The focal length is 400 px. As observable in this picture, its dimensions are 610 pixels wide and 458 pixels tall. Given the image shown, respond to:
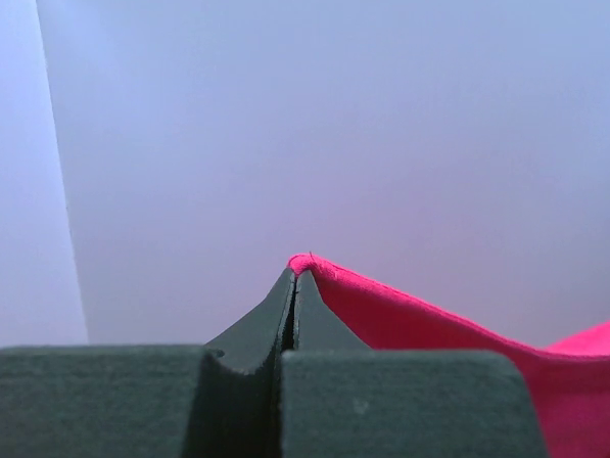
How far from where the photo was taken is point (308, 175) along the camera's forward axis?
0.708m

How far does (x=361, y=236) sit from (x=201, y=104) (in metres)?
0.360

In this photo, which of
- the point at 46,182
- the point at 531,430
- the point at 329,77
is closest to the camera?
the point at 531,430

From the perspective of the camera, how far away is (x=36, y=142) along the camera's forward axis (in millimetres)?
579

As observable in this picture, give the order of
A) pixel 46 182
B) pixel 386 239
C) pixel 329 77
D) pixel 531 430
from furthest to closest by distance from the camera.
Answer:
pixel 386 239 > pixel 329 77 > pixel 46 182 > pixel 531 430

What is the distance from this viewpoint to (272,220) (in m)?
0.715

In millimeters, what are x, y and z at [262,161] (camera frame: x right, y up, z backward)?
(-74, 117, -692)

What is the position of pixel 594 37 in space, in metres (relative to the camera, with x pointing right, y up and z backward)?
(0.540, 0.358, -0.728)

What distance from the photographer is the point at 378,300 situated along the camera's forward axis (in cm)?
15.8

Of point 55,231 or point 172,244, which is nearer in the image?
point 55,231

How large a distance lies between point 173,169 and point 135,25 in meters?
0.228

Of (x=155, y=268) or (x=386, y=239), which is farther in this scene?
(x=386, y=239)

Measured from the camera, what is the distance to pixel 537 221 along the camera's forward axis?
0.788 meters

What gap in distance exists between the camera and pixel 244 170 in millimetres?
691

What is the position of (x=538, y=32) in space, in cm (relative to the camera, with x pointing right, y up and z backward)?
(42.6, 35.8, -71.1)

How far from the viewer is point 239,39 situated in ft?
2.130

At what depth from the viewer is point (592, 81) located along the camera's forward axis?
74.5 centimetres

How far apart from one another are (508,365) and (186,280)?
72.4cm

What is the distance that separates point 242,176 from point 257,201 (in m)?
0.051

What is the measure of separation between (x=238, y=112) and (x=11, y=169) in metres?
0.330

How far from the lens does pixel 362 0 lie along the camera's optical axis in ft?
2.166

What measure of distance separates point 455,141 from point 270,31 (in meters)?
0.380

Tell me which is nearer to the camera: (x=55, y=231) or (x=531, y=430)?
(x=531, y=430)
